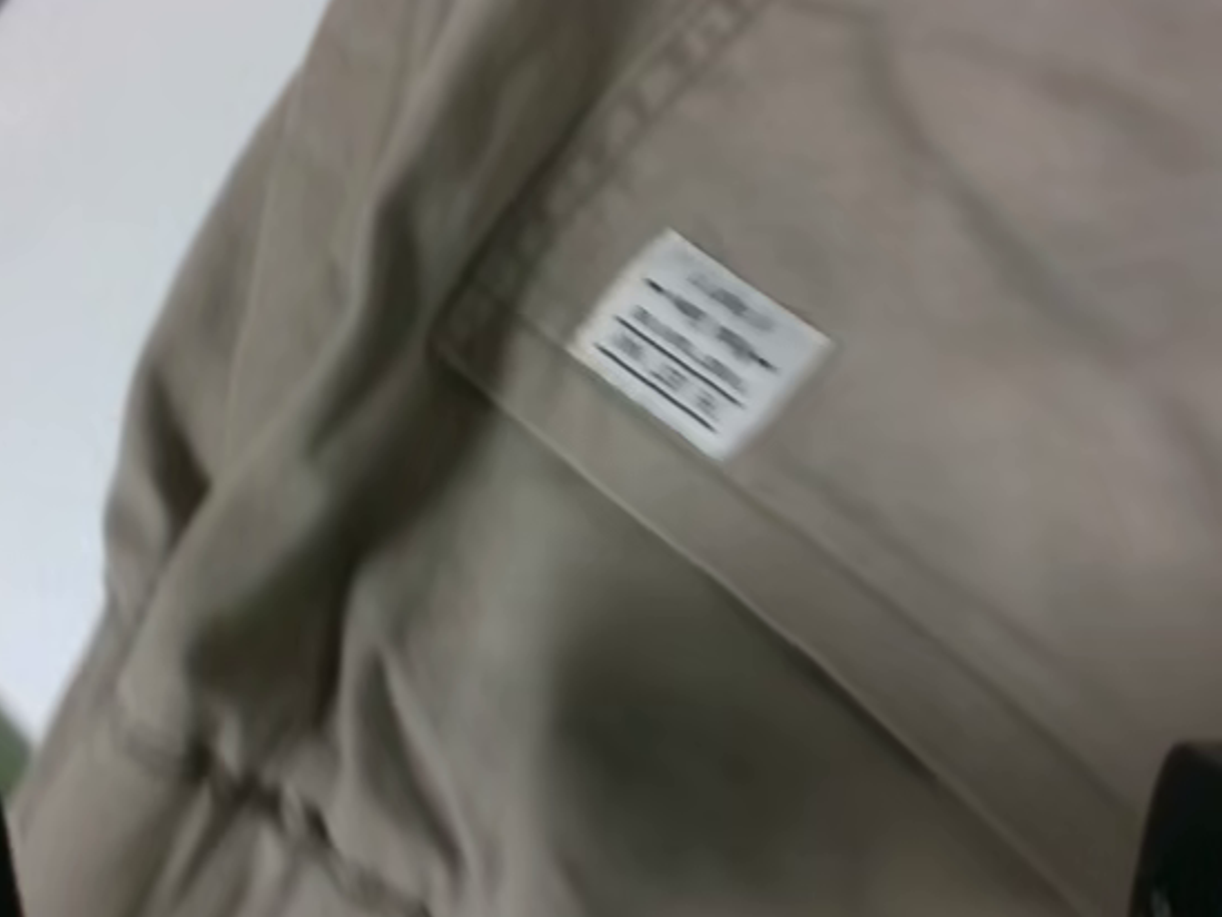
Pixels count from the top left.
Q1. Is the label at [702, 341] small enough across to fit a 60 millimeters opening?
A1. Yes

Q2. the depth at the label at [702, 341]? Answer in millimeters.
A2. 218 millimeters

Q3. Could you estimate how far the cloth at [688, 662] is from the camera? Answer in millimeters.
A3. 205 millimeters

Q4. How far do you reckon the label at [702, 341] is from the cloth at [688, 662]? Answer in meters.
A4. 0.052 meters

